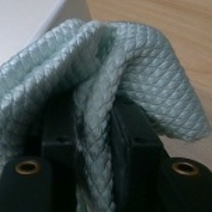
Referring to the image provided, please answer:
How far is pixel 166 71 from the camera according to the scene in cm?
10.9

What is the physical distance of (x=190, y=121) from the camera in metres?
0.114

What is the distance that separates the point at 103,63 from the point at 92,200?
4.5cm

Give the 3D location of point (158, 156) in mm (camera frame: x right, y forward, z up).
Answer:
(12, 78, -12)

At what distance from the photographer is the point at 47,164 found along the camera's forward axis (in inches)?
2.83

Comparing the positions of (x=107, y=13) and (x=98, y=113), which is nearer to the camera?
(x=98, y=113)

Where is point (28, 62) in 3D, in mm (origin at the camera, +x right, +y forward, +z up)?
(-24, 92, 14)

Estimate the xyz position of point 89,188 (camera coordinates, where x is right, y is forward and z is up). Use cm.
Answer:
(-0.5, 8.7, -2.4)

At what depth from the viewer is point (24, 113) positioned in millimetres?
89

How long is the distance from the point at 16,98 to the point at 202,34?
0.701 feet

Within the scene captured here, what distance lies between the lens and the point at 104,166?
89 mm

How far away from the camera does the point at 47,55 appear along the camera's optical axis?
0.313ft

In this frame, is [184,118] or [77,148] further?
[184,118]

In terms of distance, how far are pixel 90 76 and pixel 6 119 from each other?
34 mm

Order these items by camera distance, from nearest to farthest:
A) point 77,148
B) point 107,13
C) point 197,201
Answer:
1. point 197,201
2. point 77,148
3. point 107,13

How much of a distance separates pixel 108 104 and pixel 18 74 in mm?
29

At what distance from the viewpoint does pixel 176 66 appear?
112 mm

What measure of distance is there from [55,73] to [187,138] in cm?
5.8

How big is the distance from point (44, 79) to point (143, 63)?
0.036 m

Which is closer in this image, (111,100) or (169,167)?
(169,167)

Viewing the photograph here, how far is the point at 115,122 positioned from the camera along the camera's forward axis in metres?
0.090

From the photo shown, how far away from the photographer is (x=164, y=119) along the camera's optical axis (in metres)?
0.112

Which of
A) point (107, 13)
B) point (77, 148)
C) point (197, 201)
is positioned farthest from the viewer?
point (107, 13)
